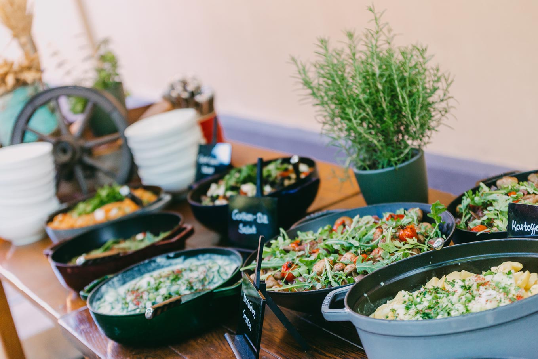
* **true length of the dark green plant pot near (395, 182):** 13 cm
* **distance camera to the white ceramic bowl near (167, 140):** 209 cm
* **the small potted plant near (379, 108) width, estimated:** 34 cm
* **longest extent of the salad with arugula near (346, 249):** 33 cm
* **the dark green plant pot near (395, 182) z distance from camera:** 161 cm
